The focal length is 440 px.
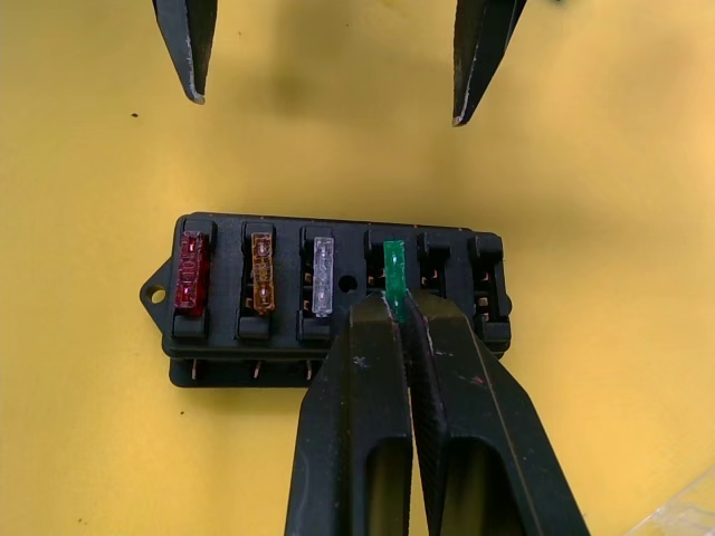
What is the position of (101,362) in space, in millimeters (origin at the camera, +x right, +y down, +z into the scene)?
(-66, 24, 114)

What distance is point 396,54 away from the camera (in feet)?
0.525

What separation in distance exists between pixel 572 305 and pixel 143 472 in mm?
133

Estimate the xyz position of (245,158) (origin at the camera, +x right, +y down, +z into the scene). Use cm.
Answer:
(-3.5, -3.4, 13.7)

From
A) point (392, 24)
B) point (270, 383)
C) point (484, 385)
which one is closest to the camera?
point (484, 385)

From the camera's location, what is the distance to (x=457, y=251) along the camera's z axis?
122mm

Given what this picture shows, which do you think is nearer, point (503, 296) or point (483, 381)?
point (483, 381)

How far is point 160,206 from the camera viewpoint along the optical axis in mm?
128

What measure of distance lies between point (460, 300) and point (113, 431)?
0.095 meters

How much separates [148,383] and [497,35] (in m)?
0.124

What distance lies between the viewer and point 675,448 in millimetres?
136

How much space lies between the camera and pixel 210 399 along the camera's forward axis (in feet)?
0.381

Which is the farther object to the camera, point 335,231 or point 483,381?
point 335,231

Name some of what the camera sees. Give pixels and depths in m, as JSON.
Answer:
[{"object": "green fuse", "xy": [391, 269], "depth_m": 0.107}]

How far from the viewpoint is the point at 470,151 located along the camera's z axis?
0.504 feet

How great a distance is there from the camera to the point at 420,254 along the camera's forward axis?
120 millimetres

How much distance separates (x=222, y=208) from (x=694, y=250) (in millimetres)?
166

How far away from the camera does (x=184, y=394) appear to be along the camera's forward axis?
0.379 feet
